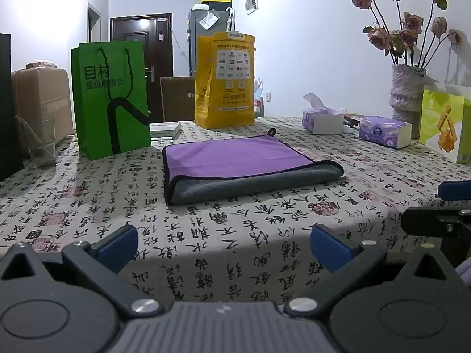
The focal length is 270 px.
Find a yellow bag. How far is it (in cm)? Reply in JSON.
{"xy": [225, 65], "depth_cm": 78.9}
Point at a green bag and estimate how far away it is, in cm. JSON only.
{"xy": [108, 83], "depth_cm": 56.0}
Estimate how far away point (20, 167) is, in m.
0.501
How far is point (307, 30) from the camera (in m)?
1.513
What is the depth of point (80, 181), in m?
0.444
